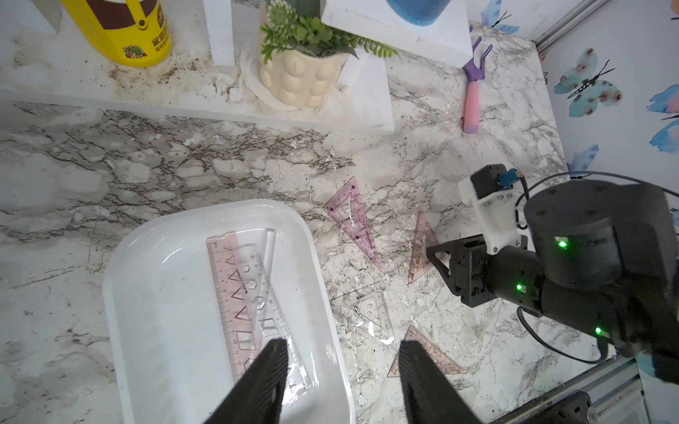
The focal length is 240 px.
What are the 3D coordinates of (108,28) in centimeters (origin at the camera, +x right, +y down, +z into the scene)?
(-20.3, -15.3, 20.6)

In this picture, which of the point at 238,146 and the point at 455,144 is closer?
the point at 238,146

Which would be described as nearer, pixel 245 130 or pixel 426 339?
pixel 245 130

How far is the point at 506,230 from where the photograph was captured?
267mm

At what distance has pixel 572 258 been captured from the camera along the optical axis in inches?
6.30

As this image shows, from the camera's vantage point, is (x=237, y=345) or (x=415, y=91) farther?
(x=415, y=91)

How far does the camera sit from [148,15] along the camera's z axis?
0.214 metres

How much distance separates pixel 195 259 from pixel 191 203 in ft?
0.196

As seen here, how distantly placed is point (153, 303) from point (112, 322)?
0.059 meters

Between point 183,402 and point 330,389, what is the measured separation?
14.3cm

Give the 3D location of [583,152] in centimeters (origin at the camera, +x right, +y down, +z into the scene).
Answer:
(60.0, -14.9, 59.1)

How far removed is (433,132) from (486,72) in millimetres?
233

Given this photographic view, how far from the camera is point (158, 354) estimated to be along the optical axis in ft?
0.740

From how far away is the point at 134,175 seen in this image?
25.0 cm

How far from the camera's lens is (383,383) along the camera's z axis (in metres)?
0.305

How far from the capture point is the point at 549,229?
6.41 inches

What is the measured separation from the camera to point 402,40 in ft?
0.679

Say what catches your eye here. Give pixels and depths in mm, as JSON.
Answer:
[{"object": "box", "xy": [155, 312], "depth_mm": 230}]
